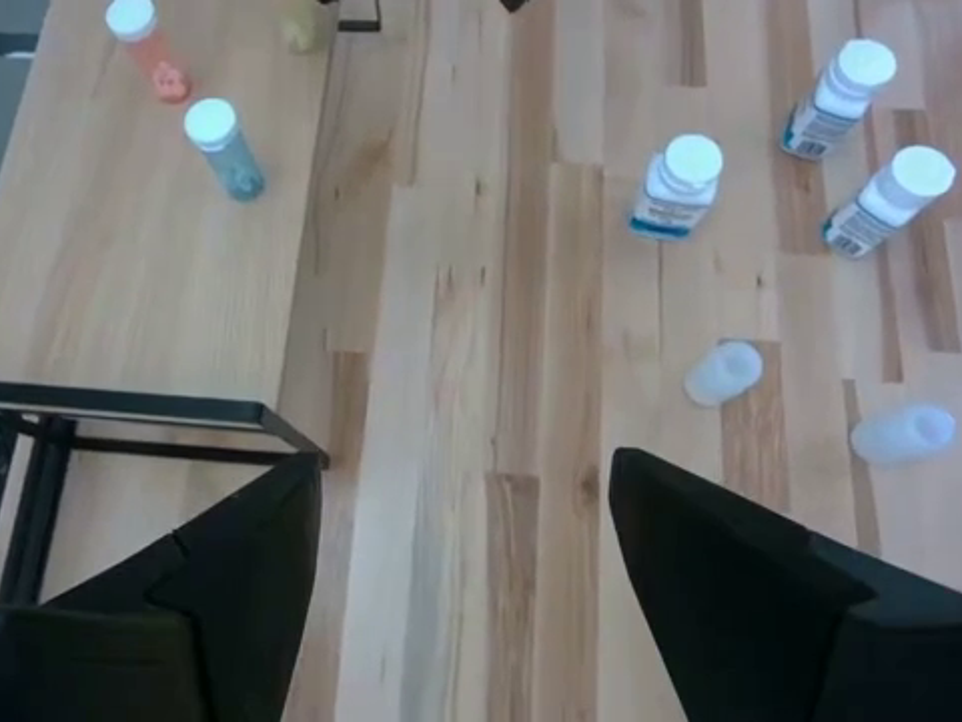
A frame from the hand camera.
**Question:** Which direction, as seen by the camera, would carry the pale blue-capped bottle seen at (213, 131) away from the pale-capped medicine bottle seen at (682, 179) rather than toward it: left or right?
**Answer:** Left

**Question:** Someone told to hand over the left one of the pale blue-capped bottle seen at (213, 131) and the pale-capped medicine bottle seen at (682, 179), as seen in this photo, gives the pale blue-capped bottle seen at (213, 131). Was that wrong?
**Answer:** No

